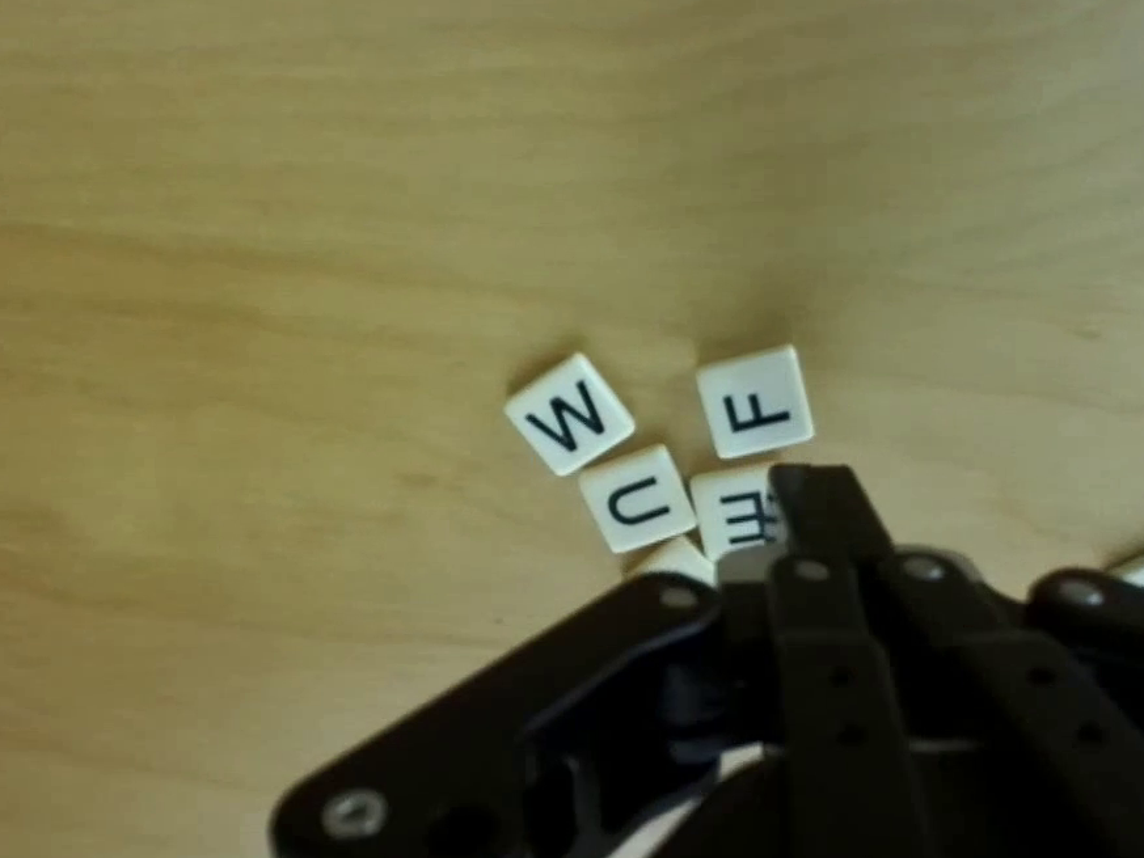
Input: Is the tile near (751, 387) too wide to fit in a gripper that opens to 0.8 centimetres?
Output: yep
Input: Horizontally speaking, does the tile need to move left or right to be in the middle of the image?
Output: left
